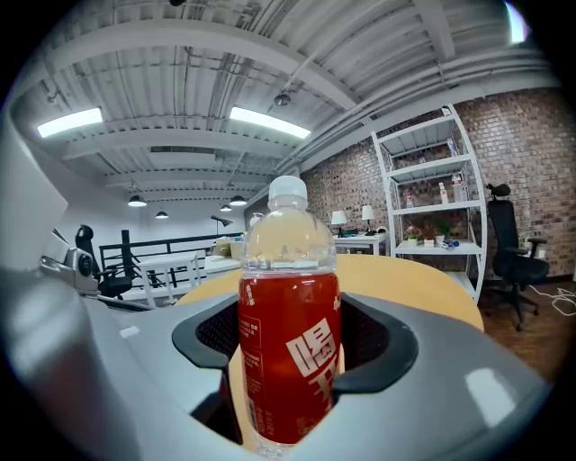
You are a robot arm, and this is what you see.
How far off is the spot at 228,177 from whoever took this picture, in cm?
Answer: 406.1 centimetres
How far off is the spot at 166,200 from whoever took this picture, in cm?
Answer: 434.5 centimetres
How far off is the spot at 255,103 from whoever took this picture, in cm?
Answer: 167.9 centimetres
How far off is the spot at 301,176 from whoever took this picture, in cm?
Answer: 339.0 centimetres
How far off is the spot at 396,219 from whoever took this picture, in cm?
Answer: 166.1 centimetres
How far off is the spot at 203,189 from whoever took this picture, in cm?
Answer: 511.2 centimetres
